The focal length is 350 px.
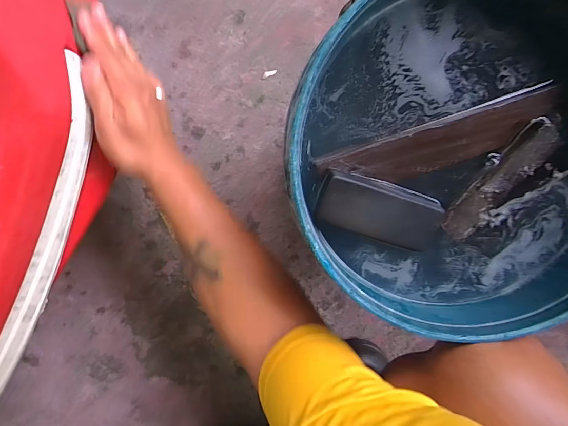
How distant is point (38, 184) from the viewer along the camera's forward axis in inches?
13.03

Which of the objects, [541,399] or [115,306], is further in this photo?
[115,306]

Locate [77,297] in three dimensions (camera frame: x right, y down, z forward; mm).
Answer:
(-359, 146, 609)

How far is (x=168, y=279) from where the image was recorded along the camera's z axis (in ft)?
1.978

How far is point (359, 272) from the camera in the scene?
0.332m

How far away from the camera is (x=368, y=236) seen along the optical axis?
32.3 centimetres

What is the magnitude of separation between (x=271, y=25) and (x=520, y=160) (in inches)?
16.30

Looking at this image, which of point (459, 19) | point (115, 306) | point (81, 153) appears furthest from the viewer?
point (115, 306)

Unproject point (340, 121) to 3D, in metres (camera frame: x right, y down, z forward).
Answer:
(0.051, -0.082, 0.314)

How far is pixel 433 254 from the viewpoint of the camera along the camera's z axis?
327mm

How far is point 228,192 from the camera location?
0.585 meters

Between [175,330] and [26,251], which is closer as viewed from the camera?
[26,251]

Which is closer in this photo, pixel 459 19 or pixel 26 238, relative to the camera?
pixel 459 19

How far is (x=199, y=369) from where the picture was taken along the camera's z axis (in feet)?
2.118

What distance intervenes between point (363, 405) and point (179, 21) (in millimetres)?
567

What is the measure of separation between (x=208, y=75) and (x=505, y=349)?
1.714 feet

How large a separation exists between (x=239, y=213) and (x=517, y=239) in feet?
1.295

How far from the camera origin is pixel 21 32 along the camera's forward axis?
275 mm

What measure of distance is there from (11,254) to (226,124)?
0.339m

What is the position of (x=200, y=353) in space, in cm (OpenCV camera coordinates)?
(-15.2, 25.6, 63.8)

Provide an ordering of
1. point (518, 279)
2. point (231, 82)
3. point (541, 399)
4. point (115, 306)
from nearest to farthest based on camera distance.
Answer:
point (541, 399) < point (518, 279) < point (231, 82) < point (115, 306)

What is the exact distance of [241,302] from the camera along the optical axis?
36.1 centimetres

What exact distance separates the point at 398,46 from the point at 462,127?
0.297 feet
